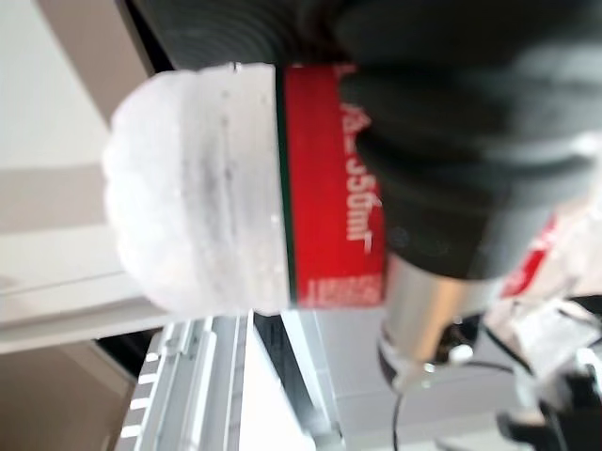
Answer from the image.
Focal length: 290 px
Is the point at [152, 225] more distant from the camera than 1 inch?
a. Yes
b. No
a.
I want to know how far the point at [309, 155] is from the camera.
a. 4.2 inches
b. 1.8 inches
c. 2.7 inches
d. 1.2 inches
c.
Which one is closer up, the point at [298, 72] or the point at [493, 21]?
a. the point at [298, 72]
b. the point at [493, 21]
b.
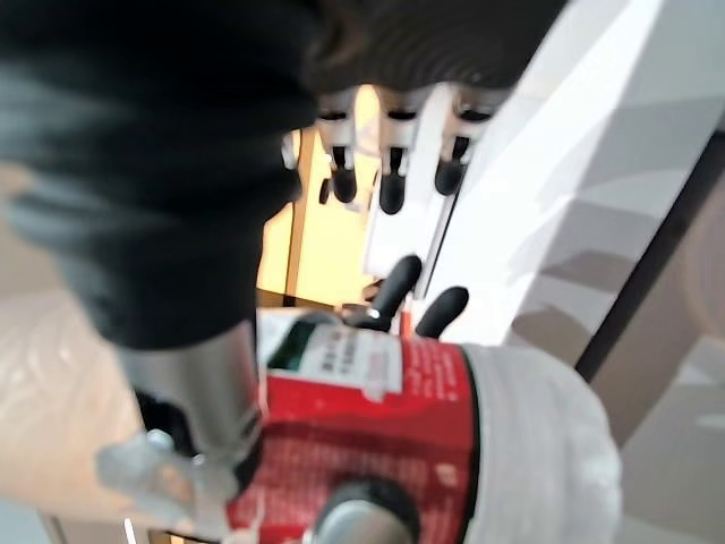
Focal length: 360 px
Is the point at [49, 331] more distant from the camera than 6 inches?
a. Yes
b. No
b.
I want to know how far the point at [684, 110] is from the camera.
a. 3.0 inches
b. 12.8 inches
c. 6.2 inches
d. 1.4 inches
c.
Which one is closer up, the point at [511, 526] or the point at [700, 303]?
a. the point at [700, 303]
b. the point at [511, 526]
b.
